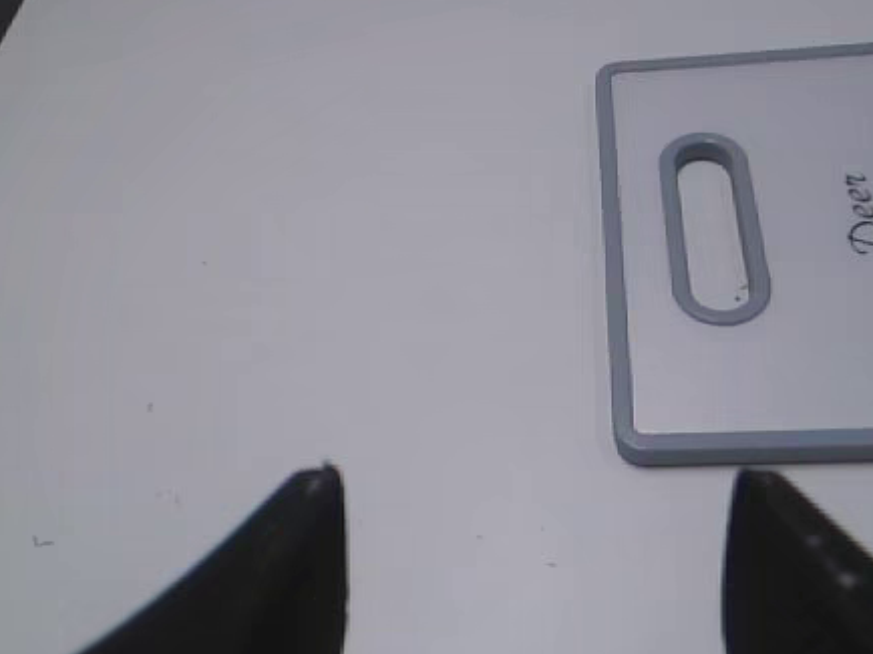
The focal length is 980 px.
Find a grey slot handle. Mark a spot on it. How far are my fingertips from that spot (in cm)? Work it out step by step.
Where the fingertips would meet: pixel (533, 545), depth ≈ 12.0 cm
Grey slot handle: pixel (703, 147), depth ≈ 46.5 cm
Forward = object depth - fingertip depth = 46.5 - 12.0 = 34.5 cm
Right of the fingertips ≈ 8.6 cm
Down from the fingertips ≈ -9.4 cm
Total distance = sqrt(forward^2 + right^2 + down^2) = sqrt(34.5^2 + 8.6^2 + (-9.4)^2) = 36.8 cm
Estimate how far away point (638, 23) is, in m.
0.538
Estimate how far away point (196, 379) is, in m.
0.419
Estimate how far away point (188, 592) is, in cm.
8.7
